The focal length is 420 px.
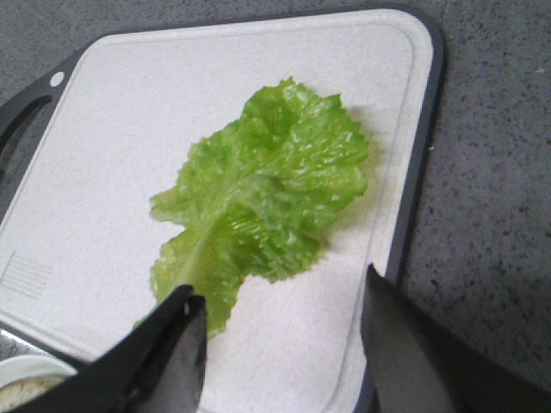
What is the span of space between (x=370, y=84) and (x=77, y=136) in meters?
0.232

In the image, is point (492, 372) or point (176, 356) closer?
point (492, 372)

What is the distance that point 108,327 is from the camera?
0.251 meters

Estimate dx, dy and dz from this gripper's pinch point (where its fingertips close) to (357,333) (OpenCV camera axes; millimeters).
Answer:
(35, 29, 73)

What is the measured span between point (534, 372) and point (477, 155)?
0.316 ft

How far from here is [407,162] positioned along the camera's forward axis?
0.210 m

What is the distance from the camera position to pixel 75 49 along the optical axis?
0.399 metres

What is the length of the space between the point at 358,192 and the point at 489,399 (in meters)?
0.133

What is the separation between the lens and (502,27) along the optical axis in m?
0.225

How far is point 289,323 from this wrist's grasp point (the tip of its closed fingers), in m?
0.093

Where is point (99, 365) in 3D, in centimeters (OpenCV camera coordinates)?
(-3.1, 3.0, 7.6)

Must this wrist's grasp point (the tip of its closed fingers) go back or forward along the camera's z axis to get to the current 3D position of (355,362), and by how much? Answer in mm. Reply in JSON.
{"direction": "forward", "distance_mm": 68}

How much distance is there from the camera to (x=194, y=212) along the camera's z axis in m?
0.235

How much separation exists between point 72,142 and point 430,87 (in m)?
0.266

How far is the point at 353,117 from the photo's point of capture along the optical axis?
0.234 meters

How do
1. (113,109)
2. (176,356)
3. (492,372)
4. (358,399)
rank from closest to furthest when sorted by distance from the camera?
(492,372)
(176,356)
(358,399)
(113,109)

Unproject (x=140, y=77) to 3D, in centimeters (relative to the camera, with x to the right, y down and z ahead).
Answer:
(-10.2, -9.2, 33.1)

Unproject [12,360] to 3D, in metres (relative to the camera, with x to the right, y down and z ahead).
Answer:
(-0.152, 0.096, 0.250)

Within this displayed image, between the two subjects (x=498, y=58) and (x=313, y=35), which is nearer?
(x=498, y=58)

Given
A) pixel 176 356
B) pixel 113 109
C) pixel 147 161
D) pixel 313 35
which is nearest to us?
pixel 176 356

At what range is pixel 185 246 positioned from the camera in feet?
0.748

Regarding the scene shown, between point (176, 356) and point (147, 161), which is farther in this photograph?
point (147, 161)

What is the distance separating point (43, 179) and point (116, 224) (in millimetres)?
97

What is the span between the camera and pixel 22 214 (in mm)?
328

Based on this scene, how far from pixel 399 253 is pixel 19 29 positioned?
476 millimetres

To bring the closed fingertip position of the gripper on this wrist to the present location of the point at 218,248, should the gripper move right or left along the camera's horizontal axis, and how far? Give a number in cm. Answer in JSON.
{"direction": "left", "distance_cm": 3.1}

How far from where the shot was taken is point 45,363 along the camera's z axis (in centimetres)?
23.7
